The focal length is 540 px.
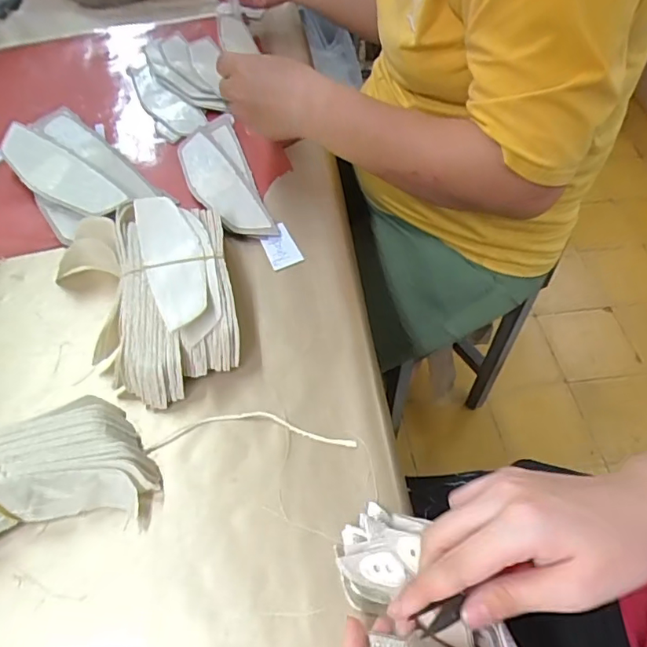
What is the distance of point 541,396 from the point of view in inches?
48.26

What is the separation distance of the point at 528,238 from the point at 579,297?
0.866m

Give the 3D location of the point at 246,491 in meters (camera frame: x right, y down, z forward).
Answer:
(-0.052, 0.112, 0.362)

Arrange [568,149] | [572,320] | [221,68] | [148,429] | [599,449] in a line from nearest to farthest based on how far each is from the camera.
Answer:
[148,429]
[568,149]
[221,68]
[599,449]
[572,320]

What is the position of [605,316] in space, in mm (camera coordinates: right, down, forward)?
(708, -17, 1361)

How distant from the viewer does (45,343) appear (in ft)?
1.409

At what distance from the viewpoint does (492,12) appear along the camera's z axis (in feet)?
1.316

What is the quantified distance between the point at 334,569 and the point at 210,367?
16.7 cm

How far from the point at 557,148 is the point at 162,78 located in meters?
0.465

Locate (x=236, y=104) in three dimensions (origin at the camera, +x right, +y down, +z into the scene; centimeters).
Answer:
(-7.8, -19.6, 48.7)

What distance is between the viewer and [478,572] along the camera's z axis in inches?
10.58

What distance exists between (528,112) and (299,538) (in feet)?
1.174

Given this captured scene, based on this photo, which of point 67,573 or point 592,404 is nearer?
point 67,573

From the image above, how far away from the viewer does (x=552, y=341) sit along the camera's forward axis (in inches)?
51.70

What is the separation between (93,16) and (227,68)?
0.454 meters

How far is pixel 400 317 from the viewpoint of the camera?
64.2cm

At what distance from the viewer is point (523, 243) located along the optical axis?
633 millimetres

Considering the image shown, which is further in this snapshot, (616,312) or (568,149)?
(616,312)

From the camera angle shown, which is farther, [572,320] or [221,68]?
[572,320]

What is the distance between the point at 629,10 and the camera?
1.339 ft

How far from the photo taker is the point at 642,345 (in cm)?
130.2

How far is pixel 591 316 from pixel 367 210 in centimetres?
91.9

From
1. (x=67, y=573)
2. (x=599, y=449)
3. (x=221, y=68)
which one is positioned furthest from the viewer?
(x=599, y=449)
